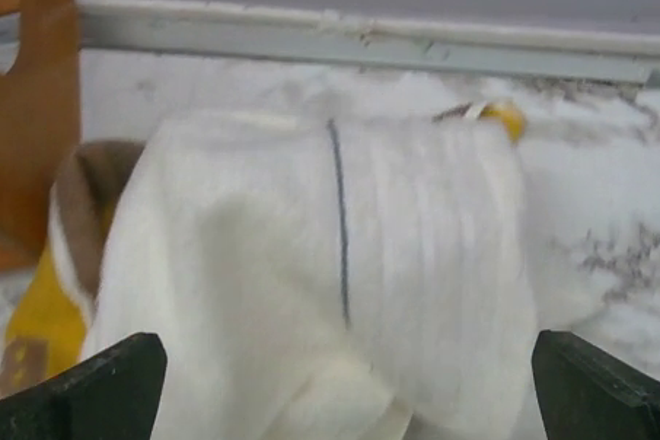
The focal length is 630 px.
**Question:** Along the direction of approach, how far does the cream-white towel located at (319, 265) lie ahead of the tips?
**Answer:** ~6 cm.

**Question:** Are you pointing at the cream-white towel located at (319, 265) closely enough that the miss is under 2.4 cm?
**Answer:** Nope.

